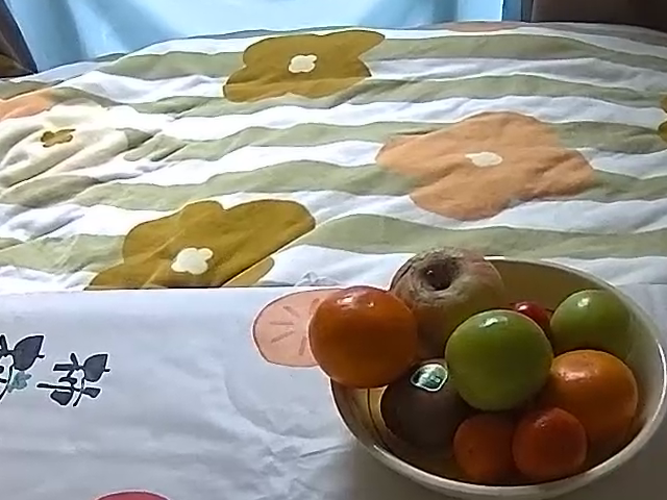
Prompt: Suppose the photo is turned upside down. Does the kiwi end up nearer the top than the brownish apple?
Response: yes

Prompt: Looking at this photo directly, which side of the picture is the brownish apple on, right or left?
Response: right

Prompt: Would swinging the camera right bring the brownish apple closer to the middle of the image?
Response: yes

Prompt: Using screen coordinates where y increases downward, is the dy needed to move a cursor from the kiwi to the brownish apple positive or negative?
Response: negative

